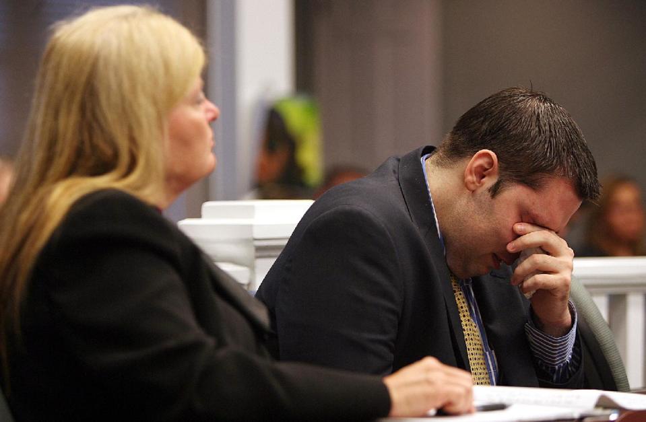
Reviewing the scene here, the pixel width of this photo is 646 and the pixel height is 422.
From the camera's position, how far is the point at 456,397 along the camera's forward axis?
216 centimetres

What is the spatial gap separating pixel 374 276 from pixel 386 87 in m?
8.37

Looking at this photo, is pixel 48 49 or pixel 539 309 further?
pixel 539 309

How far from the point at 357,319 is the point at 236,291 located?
0.55 metres

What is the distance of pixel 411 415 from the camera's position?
83.1 inches

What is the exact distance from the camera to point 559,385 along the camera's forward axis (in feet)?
12.0

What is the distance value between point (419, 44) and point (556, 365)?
7.65 m

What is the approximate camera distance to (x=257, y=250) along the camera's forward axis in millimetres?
4020

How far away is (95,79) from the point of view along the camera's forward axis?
2.16 m

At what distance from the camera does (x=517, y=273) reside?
347 centimetres

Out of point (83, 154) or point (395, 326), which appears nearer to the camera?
point (83, 154)

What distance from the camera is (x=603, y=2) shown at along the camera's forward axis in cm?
1220

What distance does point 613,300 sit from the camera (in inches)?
191

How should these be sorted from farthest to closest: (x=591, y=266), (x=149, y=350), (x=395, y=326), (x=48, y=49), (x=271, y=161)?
(x=271, y=161) > (x=591, y=266) > (x=395, y=326) > (x=48, y=49) > (x=149, y=350)

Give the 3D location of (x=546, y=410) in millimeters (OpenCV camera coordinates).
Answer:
(285, 255, 2223)

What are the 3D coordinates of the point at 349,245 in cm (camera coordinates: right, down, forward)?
(4, 6, 287)

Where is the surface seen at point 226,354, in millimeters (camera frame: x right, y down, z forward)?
(-108, 160, 1947)

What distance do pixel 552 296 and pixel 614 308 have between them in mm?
1372

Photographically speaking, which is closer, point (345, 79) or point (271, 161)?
point (271, 161)

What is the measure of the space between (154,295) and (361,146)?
31.1 feet

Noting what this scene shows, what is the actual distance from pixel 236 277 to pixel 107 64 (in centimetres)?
192

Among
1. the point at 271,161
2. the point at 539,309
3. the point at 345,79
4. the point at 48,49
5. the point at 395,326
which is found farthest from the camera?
the point at 345,79

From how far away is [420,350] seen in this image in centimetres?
312
